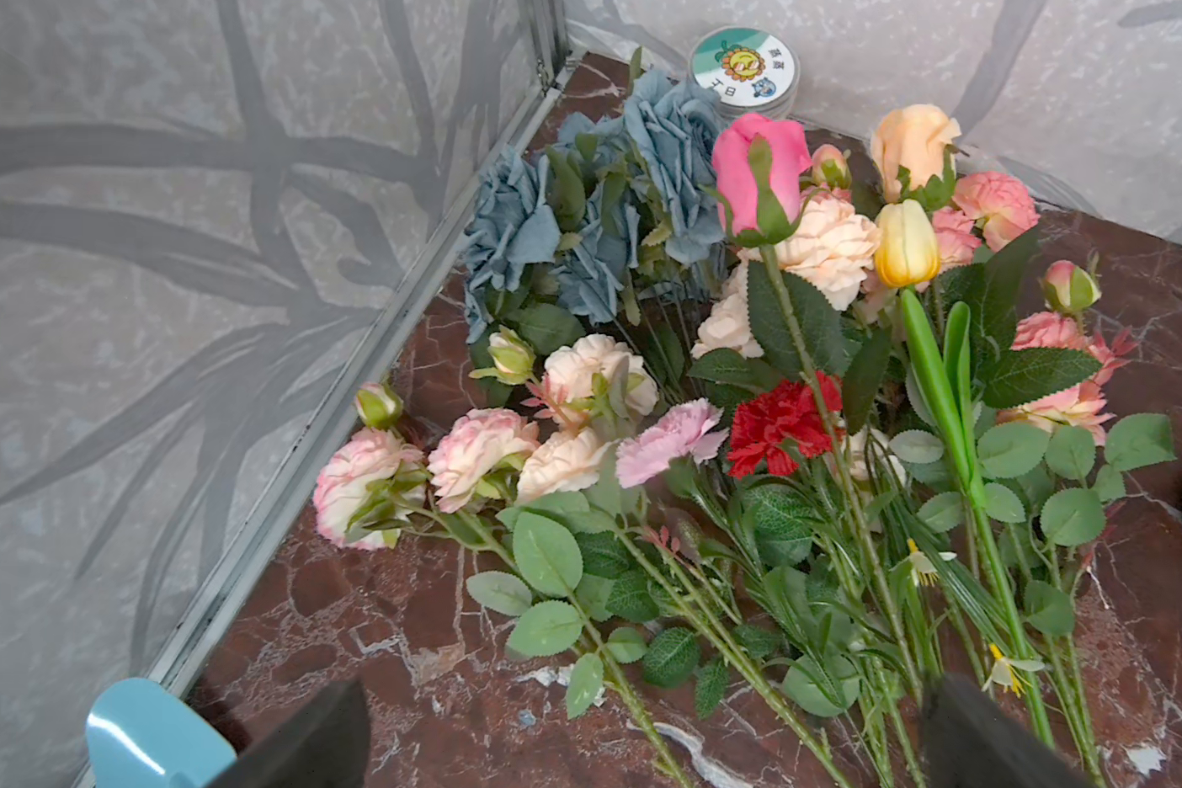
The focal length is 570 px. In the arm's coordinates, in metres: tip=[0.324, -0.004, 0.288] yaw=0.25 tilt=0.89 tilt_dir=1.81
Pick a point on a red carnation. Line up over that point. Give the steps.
Red carnation: at (774, 421)
Where the gripper would land: (636, 670)
Error right in the image ≈ 0.070 m
Error up in the image ≈ 0.110 m
Image right, in the arm's axes = (cos(yaw), sin(yaw)) = (cos(0.25), sin(0.25)) = (0.969, 0.247)
Image up, in the arm's axes = (-sin(yaw), cos(yaw)) = (-0.247, 0.969)
Move = error right · image right + error up · image up = 0.070 · (0.969, 0.247) + 0.110 · (-0.247, 0.969) = (0.041, 0.124) m
Target = tip + move = (0.324, -0.004) + (0.041, 0.124) = (0.365, 0.120) m
Length of the move = √(0.041² + 0.124²) = 0.131 m
Already lined up (within 0.02 m)? 0.131 ≥ 0.02, so no
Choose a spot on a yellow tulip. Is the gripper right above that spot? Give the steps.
Yellow tulip: at (908, 246)
Where the gripper would land: (636, 670)
Error right in the image ≈ 0.146 m
Error up in the image ≈ 0.195 m
Image right, in the arm's axes = (cos(yaw), sin(yaw)) = (cos(0.25), sin(0.25)) = (0.969, 0.247)
Image up, in the arm's axes = (-sin(yaw), cos(yaw)) = (-0.247, 0.969)
Move = error right · image right + error up · image up = 0.146 · (0.969, 0.247) + 0.195 · (-0.247, 0.969) = (0.093, 0.225) m
Target = tip + move = (0.324, -0.004) + (0.093, 0.225) = (0.417, 0.221) m
Length of the move = √(0.093² + 0.225²) = 0.243 m
Lined up (within 0.02 m)? 0.243 ≥ 0.02, so no
